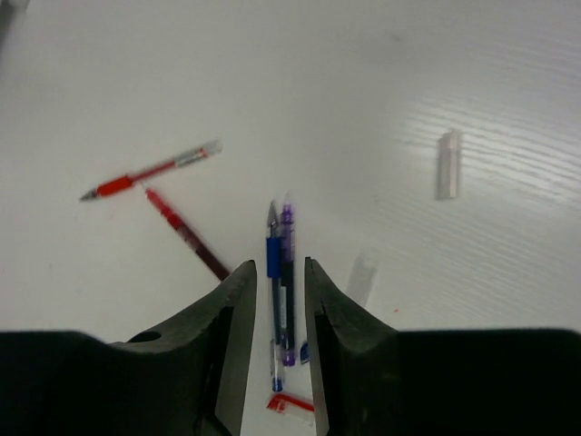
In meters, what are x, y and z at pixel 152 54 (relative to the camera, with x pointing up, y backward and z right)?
(0.134, -0.285, -0.112)

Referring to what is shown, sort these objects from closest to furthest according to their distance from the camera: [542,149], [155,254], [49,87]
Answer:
[542,149] → [155,254] → [49,87]

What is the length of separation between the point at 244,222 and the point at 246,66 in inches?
4.51

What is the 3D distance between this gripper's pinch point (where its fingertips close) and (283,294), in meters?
0.11

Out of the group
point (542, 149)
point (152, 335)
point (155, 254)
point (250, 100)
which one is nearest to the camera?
point (152, 335)

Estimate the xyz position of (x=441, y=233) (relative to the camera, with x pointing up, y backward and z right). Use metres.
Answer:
(-0.008, -0.232, 0.097)

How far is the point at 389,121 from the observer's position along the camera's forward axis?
23.7 centimetres

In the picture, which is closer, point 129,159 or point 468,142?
point 468,142

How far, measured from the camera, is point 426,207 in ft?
0.77

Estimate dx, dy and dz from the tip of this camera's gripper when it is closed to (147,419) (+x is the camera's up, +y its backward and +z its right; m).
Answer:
(-0.008, 0.100, -0.015)

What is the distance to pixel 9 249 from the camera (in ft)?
1.10

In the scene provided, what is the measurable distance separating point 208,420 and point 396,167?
7.98 inches

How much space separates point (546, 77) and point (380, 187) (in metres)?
0.12

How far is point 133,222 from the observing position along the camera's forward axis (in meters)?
0.30

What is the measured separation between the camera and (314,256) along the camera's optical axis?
0.26 metres

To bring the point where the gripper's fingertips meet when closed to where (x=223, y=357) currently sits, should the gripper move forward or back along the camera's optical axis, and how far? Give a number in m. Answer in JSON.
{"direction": "back", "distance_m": 0.068}

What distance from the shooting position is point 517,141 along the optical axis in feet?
0.71

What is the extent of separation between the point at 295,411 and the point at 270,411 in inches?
0.80

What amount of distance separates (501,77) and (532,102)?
2.3 cm

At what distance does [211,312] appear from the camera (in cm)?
8.9

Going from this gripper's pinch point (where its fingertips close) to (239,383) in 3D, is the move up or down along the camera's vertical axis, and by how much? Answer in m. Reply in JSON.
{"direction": "down", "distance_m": 0.028}

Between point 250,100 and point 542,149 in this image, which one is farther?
point 250,100

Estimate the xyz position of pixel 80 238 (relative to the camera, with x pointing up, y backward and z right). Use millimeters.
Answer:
(-15, -312, -186)

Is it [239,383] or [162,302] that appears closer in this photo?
[239,383]

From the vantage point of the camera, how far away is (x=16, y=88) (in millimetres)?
326

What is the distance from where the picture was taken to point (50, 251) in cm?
32.2

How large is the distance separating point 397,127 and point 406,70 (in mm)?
37
